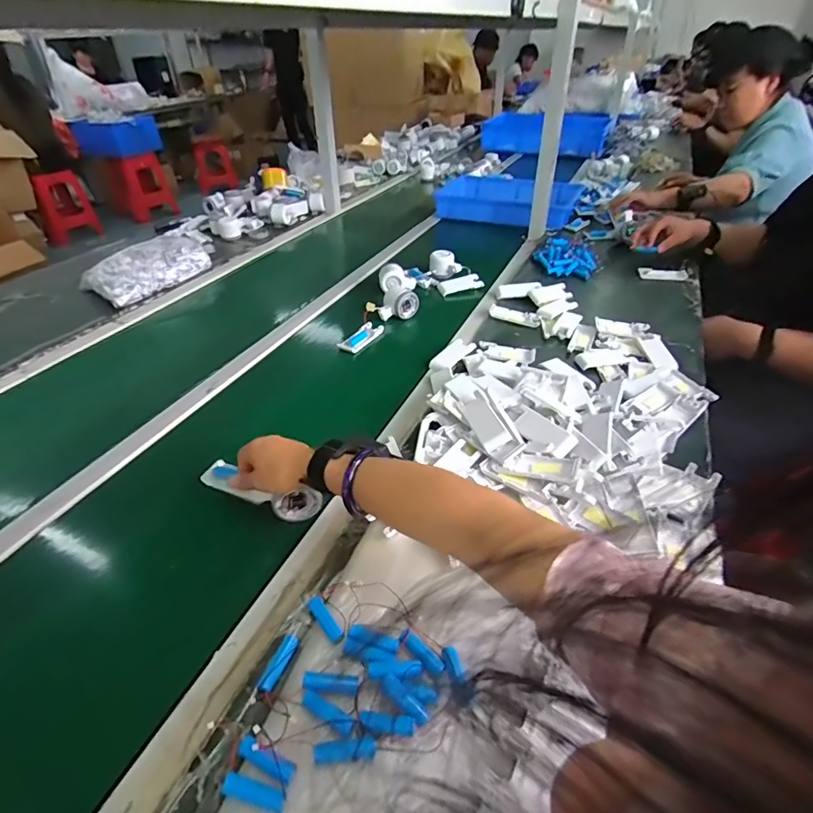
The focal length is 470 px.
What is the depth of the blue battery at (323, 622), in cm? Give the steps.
Endpoints: (310, 598), (340, 641)
Physical size ≈ 5.2 cm
Size in the image = √((340 − 310)² + (641 − 598)²) = 52 px
Depth = focal length × physical size / size in the image = 470 × 5.2 / 52 = 47.0 cm
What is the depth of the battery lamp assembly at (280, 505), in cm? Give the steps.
Endpoints: (202, 473), (319, 511)
Physical size ≈ 15.9 cm
Size in the image = √((319 − 202)² + (511 − 473)²) = 123 px
Depth = focal length × physical size / size in the image = 470 × 15.9 / 123 = 60.8 cm
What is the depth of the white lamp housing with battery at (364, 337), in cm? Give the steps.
Endpoints: (345, 352), (381, 324)
Physical size ≈ 8.9 cm
Size in the image = √((381 − 345)² + (352 − 324)²) = 46 px
Depth = focal length × physical size / size in the image = 470 × 8.9 / 46 = 90.9 cm
